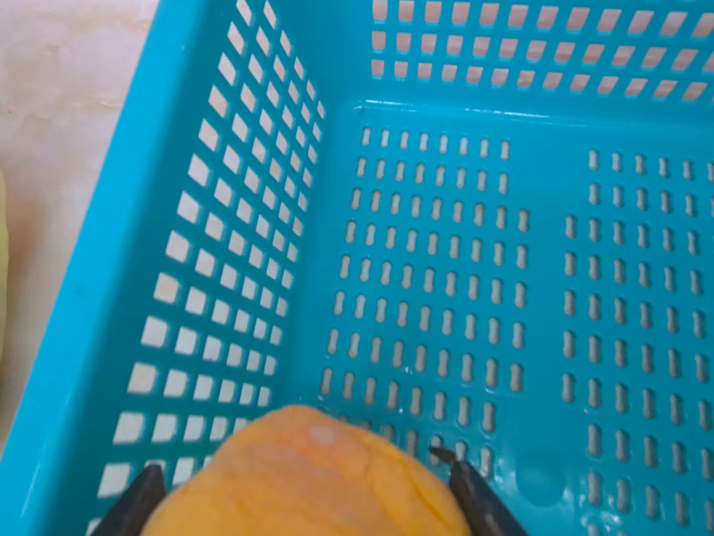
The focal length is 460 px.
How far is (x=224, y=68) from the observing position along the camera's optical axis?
0.450ft

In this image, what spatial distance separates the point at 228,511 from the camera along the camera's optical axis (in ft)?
0.230

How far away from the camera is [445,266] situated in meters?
0.201

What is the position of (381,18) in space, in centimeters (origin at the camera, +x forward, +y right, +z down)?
(18.2, 0.9, -9.6)

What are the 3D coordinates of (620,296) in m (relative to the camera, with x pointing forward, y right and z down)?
(0.196, 0.101, 0.009)

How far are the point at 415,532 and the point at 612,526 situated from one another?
0.137 metres

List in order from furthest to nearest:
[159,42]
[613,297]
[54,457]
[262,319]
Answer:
[613,297] > [262,319] > [159,42] > [54,457]

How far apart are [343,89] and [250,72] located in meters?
0.075

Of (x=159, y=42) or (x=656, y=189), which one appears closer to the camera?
(x=159, y=42)

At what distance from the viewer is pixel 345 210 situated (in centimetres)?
20.8

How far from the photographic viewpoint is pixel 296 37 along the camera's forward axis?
17.1 centimetres

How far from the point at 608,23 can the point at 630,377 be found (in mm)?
124

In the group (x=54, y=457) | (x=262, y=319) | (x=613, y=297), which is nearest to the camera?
(x=54, y=457)

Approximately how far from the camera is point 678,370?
0.189m

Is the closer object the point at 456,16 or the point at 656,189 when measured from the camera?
the point at 456,16

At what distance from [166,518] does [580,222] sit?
0.188 meters

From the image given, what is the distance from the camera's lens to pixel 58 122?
0.229m

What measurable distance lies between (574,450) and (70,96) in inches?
11.29

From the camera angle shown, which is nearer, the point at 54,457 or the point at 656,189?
the point at 54,457

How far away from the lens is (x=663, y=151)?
20.9cm

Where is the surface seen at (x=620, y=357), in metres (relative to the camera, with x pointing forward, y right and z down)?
(0.192, 0.098, 0.031)

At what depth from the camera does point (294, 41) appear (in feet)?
0.560

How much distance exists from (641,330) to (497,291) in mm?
52
